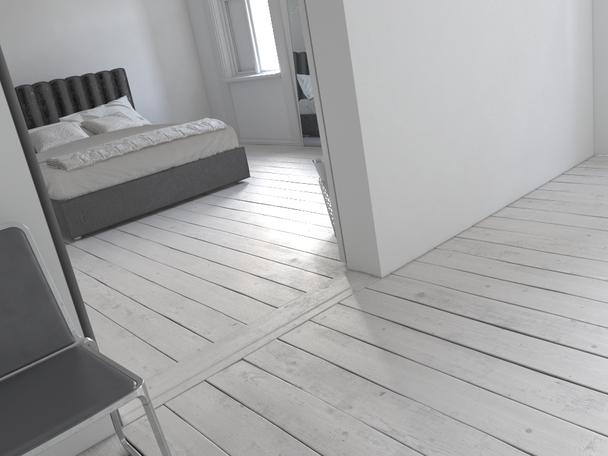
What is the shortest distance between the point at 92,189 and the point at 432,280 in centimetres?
275

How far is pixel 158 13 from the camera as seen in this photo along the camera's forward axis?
695 centimetres

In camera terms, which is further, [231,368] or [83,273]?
[83,273]

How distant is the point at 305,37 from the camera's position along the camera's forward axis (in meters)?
2.52

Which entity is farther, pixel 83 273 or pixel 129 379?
pixel 83 273

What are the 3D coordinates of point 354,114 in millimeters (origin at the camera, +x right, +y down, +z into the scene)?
(219, -493, 2437)

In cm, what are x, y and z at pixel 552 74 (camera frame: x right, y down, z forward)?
(153, -95, 347)

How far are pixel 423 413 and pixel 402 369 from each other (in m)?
0.25

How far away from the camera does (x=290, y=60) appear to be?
6.05 meters

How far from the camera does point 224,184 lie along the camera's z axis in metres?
4.91

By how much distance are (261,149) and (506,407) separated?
521cm

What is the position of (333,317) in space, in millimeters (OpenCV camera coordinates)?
(125, 375, 2379)

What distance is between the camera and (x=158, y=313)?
8.92 feet

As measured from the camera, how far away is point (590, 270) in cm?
237

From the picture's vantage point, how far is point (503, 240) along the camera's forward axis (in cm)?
283

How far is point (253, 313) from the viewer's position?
2.54 m

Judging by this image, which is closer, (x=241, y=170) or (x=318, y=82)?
(x=318, y=82)

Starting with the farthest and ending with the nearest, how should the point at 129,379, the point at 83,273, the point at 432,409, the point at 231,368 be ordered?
the point at 83,273 → the point at 231,368 → the point at 432,409 → the point at 129,379

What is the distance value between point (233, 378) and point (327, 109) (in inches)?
49.1

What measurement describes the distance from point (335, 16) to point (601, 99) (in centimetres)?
242

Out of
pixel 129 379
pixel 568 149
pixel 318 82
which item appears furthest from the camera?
pixel 568 149

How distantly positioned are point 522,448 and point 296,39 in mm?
5042

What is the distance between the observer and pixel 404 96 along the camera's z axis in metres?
2.59
